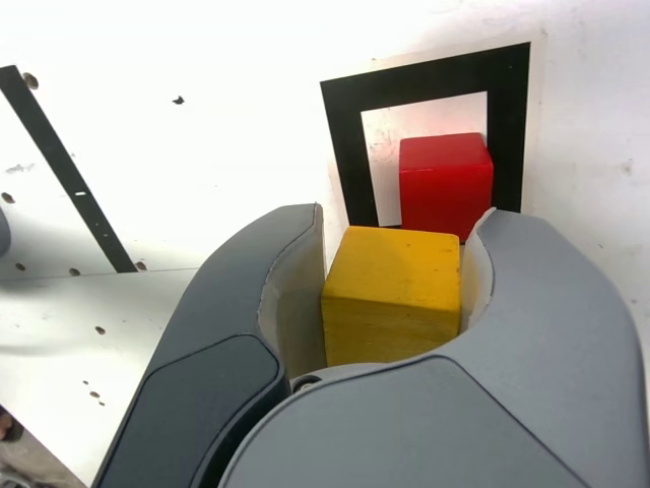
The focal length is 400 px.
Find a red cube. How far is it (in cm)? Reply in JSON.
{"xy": [445, 170], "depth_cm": 17.4}
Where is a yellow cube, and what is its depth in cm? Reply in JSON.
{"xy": [391, 290], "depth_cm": 11.0}
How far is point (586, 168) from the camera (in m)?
0.202
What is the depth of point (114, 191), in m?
0.263
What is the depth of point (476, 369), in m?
0.061
